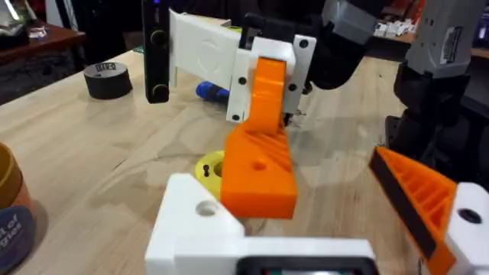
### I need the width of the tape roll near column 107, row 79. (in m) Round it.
0.08 m

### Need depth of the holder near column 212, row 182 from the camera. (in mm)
377 mm

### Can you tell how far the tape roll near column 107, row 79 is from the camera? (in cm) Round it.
56 cm

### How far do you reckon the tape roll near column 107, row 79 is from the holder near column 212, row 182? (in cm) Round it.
34 cm

